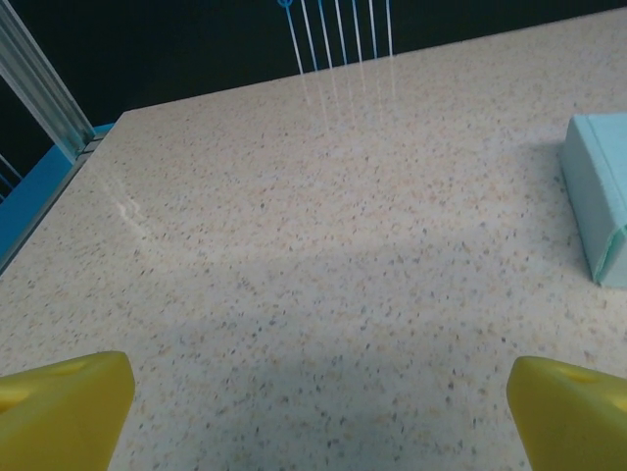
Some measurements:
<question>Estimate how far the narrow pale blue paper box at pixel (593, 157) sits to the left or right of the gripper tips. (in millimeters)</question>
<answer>right 150 millimeters</answer>
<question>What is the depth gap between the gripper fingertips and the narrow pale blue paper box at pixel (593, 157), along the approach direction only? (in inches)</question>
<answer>5.5 inches</answer>
